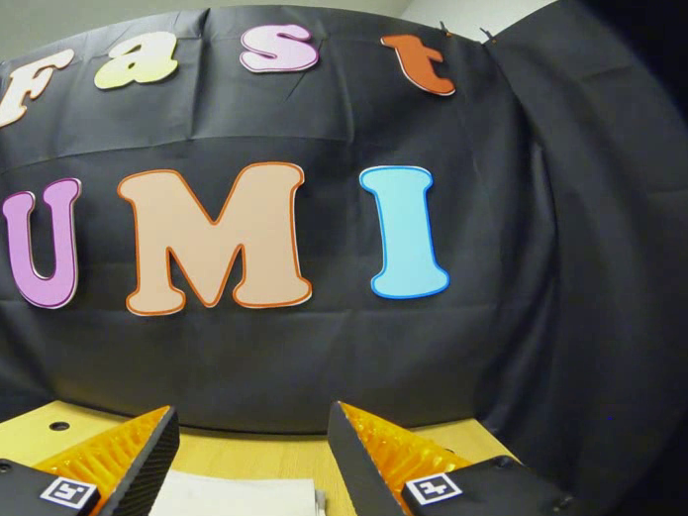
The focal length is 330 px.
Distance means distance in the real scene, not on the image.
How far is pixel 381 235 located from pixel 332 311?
186mm

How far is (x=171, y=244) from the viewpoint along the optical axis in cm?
52.6

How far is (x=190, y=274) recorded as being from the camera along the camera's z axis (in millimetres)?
534

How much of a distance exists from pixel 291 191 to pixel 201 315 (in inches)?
12.49

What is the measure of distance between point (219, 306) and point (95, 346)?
0.309m

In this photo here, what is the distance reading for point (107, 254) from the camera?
50.1 cm

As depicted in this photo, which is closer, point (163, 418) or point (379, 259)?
point (163, 418)

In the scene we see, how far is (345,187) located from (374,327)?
0.303 m

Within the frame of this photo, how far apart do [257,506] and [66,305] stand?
595 mm

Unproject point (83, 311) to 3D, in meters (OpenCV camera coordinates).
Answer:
(-0.532, 0.124, 0.484)

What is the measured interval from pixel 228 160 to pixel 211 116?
136mm

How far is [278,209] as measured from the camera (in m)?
0.571

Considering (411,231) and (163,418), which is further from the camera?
(411,231)

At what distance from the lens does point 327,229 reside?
0.589 meters

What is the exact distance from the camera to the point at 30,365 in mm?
460

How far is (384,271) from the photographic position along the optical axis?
0.594m

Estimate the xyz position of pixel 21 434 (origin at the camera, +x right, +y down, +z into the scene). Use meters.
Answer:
(-0.668, 0.451, 0.302)

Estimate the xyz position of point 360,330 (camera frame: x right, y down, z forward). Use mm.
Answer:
(36, 152, 584)

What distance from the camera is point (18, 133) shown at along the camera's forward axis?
0.459 m

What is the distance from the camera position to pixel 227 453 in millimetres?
487
